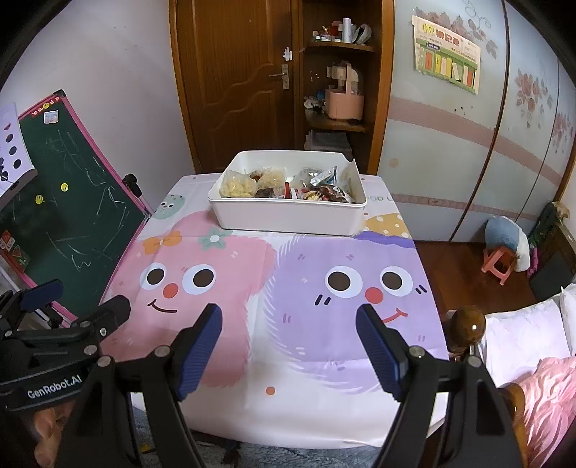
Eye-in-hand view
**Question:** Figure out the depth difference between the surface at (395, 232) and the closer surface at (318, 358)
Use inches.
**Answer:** 6.7

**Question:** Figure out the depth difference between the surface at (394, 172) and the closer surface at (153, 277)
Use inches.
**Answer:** 24.1

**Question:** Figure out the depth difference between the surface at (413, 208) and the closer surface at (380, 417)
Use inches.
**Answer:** 37.0

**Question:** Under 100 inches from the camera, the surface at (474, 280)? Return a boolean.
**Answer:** true

